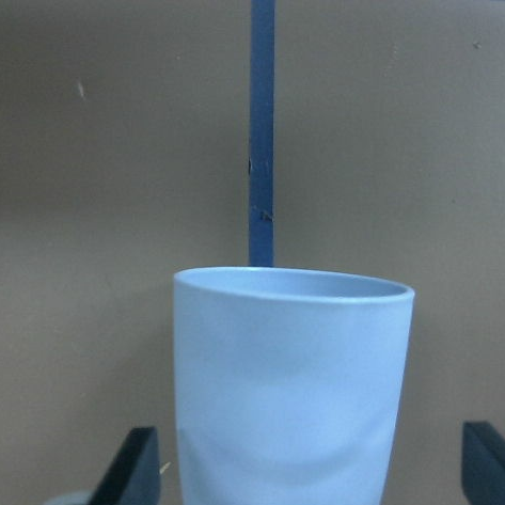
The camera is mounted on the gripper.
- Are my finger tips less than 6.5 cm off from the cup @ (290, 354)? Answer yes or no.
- Yes
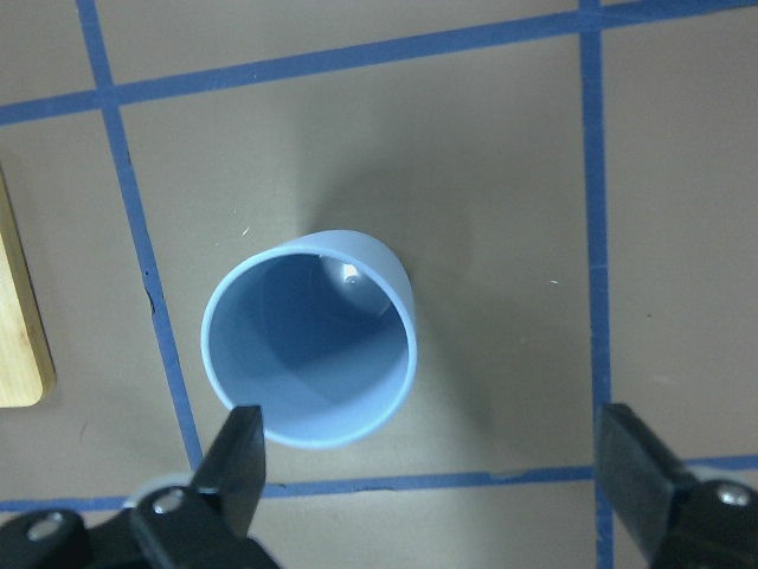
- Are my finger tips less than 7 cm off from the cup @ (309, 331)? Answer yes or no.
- No
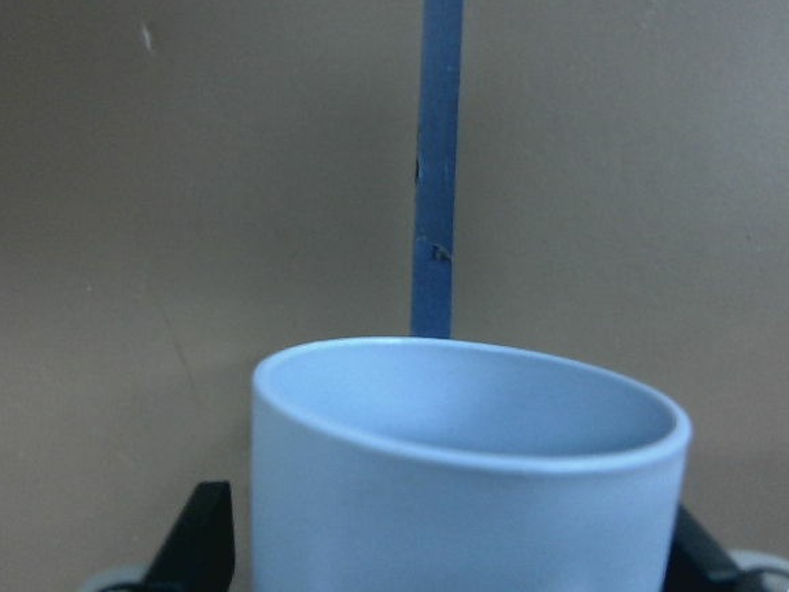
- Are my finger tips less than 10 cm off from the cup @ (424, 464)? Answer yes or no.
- Yes
